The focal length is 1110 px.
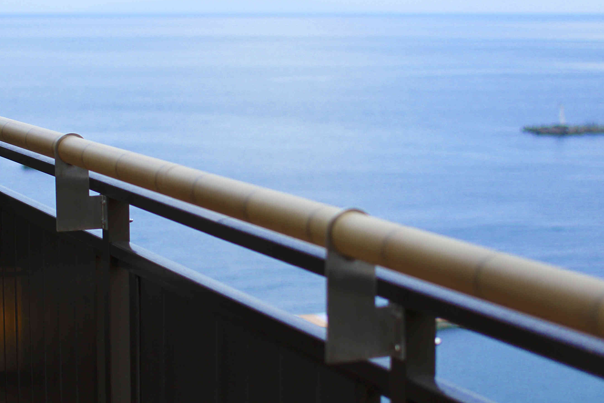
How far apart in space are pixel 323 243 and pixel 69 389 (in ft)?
4.92

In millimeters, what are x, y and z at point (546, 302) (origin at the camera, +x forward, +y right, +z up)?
(1042, 226, -94)

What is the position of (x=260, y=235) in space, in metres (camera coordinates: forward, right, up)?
(1.68, -0.06, -0.05)

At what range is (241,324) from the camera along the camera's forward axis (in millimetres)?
1808

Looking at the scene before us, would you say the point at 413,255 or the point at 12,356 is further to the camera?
the point at 12,356

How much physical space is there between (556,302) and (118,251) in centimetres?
143

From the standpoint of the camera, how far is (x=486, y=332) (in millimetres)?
1205

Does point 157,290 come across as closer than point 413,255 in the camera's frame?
No

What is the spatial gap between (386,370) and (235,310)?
44 centimetres

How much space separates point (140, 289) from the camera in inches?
88.1

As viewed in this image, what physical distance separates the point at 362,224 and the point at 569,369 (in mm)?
415

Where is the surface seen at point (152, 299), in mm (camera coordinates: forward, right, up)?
(2193, -297, -195)

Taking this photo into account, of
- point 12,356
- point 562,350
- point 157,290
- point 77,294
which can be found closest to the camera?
point 562,350

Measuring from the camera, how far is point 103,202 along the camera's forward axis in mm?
2377

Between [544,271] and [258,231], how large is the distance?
0.68m

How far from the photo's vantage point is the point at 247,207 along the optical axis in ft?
5.37

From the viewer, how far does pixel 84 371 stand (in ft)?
8.60

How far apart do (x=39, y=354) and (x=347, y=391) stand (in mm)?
1626

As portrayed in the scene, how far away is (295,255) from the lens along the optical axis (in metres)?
1.57

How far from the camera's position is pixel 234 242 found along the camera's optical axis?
179 centimetres

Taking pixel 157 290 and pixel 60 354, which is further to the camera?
pixel 60 354

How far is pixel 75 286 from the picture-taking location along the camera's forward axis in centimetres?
264

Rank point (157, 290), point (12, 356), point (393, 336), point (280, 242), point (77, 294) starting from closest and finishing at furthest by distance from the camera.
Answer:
point (393, 336)
point (280, 242)
point (157, 290)
point (77, 294)
point (12, 356)
